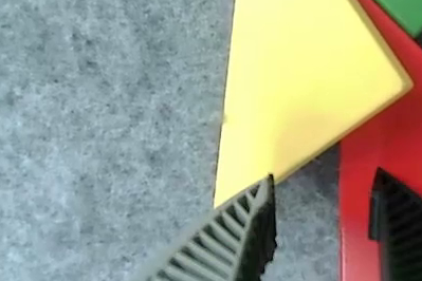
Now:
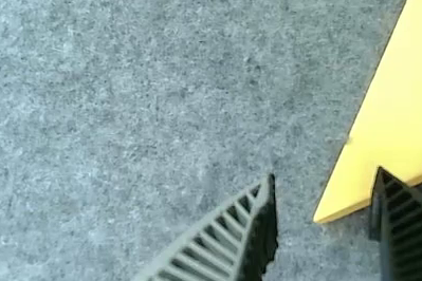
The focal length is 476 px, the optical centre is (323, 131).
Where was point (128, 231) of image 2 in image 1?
[14, 276]
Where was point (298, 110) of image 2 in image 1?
[158, 87]
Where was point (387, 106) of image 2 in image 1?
[259, 66]
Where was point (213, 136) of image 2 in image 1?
[67, 145]
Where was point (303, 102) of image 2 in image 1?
[160, 76]
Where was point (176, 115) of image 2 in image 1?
[13, 129]
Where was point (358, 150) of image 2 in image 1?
[239, 130]
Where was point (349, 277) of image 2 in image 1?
[275, 265]
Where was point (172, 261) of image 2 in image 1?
on the gripper
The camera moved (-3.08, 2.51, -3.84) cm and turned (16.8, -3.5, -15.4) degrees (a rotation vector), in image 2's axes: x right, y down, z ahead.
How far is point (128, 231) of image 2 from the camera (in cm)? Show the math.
Same point in image 1: (14, 276)
Lens distortion: small
With the camera's turn undone = (14, 276) rotated by (-16.8, 3.5, 15.4) degrees = (-27, 340)
Parallax in x = -27 - 128 = -155 px
Pixels from centre = -27 - 323 = -350 px
Depth = (focal length × move right - pixels from centre × move ahead) / parallax = (476 × (-3.08) - (-350) × (-3.84)) / (-155) = (-1466.08 - 1344) / (-155) = -2810.08 / (-155) = 18.1 cm
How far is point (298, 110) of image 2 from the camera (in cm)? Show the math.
Same point in image 1: (158, 87)
Lens distortion: small
With the camera's turn undone = (158, 87) rotated by (-16.8, 3.5, 15.4) degrees = (188, 188)
Parallax in x = 188 - 298 = -110 px
Pixels from centre = 188 - 323 = -135 px
Depth = (focal length × move right - pixels from centre × move ahead) / parallax = (476 × (-3.08) - (-135) × (-3.84)) / (-110) = (-1466.08 - 518.4) / (-110) = -1984.48 / (-110) = 18.0 cm
